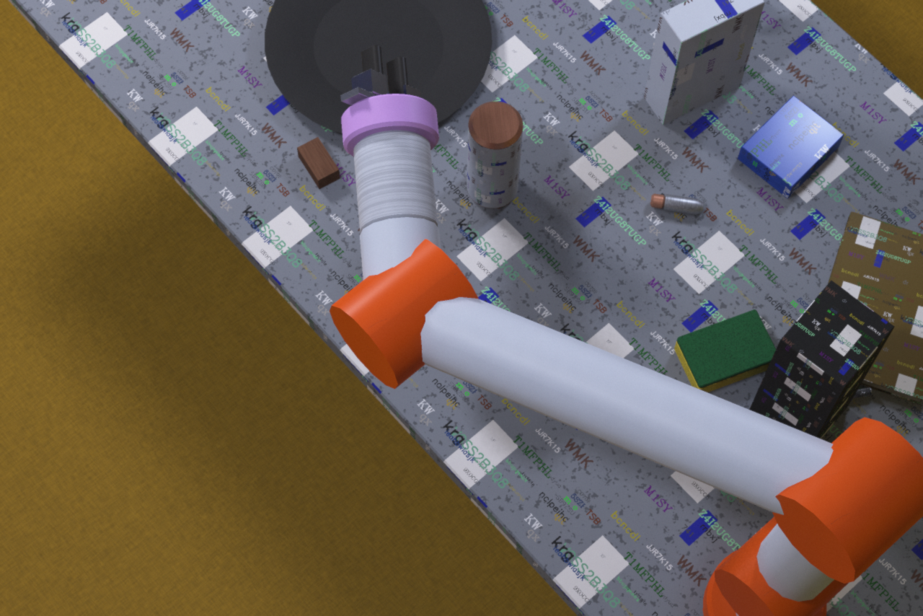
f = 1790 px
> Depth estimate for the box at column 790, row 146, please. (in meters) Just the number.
1.85
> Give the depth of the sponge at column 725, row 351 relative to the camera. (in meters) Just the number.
1.75
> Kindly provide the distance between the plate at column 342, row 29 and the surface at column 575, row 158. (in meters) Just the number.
0.29
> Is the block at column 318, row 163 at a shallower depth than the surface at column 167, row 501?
yes
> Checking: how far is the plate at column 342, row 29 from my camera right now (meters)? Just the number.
1.93
